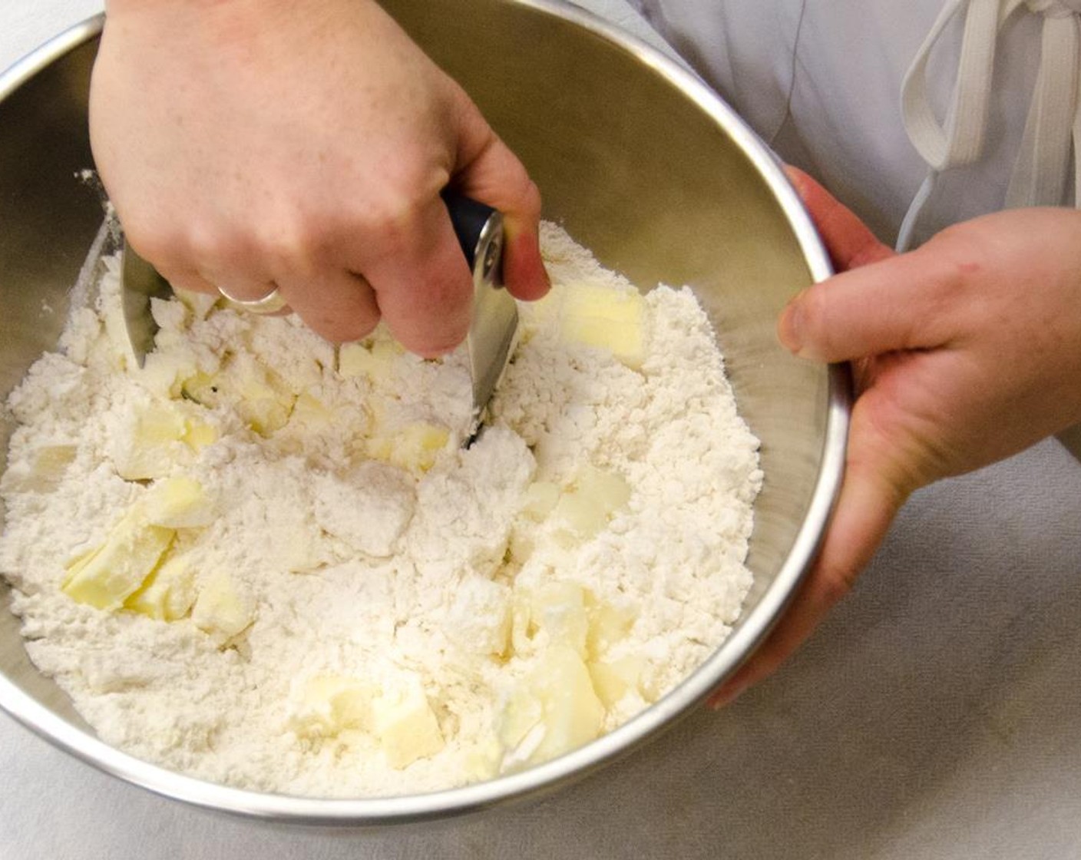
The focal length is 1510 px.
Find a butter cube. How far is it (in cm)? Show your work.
Location: (564, 703)
Opposite edges: (563, 645), (566, 752)
Apparent span = sqrt((566 - 563)**2 + (752 - 645)**2) = 107 px
True span ~ 3.1 cm
Distance = focal length * true span / apparent span = 1510 * 3.1 / 107 = 43.7 cm
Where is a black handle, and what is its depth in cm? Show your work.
Location: (467, 222)
Opposite edges: (461, 195), (476, 262)
Apparent span = sqrt((476 - 461)**2 + (262 - 195)**2) = 69 px
True span ~ 1.9 cm
Distance = focal length * true span / apparent span = 1510 * 1.9 / 69 = 41.6 cm
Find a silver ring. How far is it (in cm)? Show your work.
Location: (257, 304)
Opposite edges: (222, 296), (285, 304)
Apparent span = sqrt((285 - 222)**2 + (304 - 296)**2) = 64 px
True span ~ 1.8 cm
Distance = focal length * true span / apparent span = 1510 * 1.8 / 64 = 42.5 cm
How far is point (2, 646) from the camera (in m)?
0.439
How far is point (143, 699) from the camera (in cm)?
44.2
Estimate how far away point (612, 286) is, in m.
0.538
